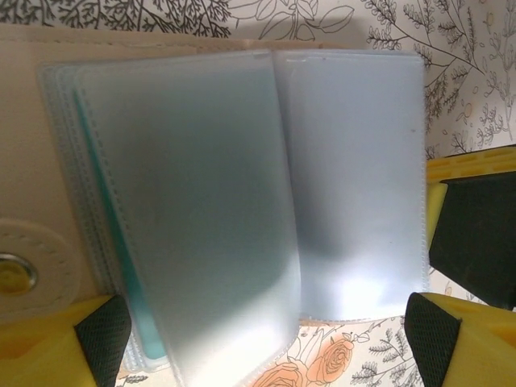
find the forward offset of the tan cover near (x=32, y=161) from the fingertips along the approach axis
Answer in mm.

6

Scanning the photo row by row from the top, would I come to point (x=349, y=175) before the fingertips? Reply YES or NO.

YES

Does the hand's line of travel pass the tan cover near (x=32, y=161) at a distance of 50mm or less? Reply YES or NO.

NO

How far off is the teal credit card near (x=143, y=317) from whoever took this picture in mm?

95

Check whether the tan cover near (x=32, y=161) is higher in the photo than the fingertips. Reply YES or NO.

YES

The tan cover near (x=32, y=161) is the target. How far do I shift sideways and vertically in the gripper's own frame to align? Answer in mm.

left 61, up 44

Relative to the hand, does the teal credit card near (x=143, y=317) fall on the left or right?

left

